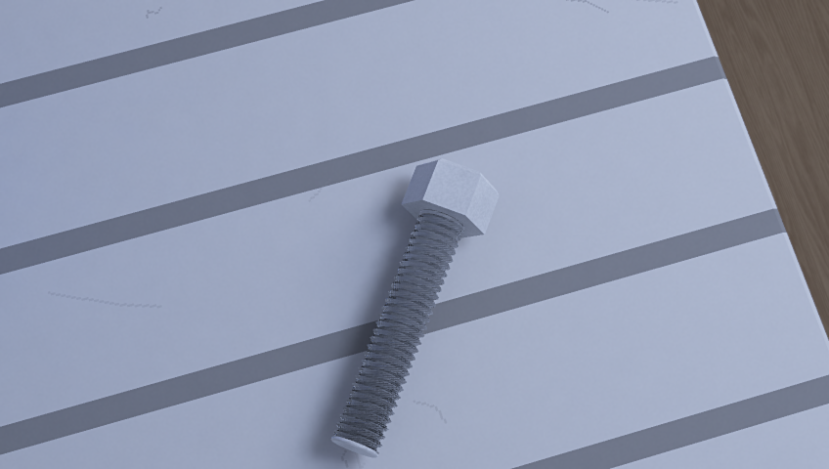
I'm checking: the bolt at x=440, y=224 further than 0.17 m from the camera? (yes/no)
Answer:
Yes.
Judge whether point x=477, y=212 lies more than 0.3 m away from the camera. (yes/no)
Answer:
Yes.
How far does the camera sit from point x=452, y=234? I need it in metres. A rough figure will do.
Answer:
0.42
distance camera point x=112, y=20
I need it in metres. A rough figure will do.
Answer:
0.46
